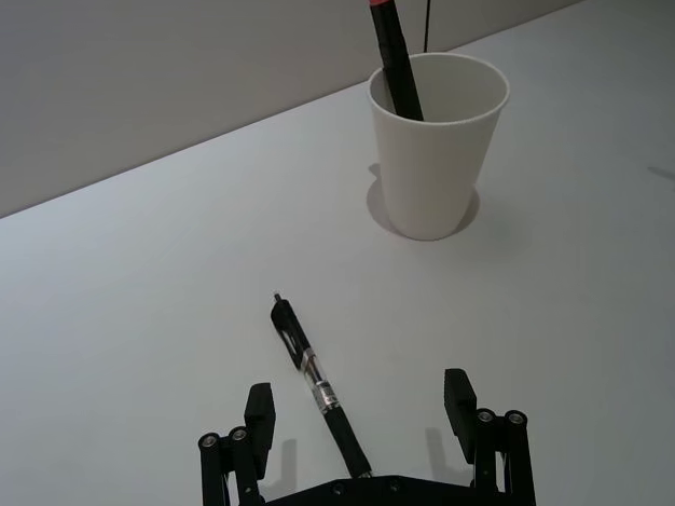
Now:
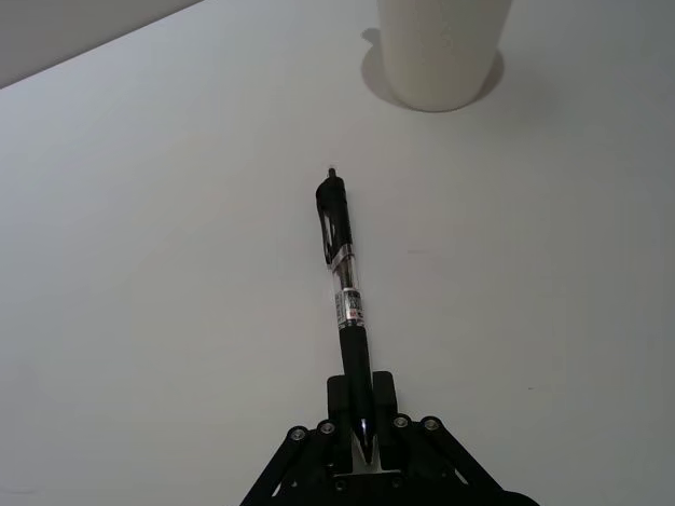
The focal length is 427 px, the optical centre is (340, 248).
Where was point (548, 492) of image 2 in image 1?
out of view
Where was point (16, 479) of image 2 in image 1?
out of view
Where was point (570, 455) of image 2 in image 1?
out of view
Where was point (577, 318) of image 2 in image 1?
hidden
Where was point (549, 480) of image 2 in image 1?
out of view
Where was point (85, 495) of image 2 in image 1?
out of view
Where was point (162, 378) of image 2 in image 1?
hidden
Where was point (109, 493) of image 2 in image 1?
out of view
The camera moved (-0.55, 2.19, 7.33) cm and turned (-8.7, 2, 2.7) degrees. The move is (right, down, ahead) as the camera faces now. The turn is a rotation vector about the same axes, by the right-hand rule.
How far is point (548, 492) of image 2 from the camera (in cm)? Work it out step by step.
In image 1: out of view, so can't triangulate
Depth: about 16.0 cm
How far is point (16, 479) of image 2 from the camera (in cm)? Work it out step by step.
In image 1: out of view, so can't triangulate
Depth: about 15.8 cm
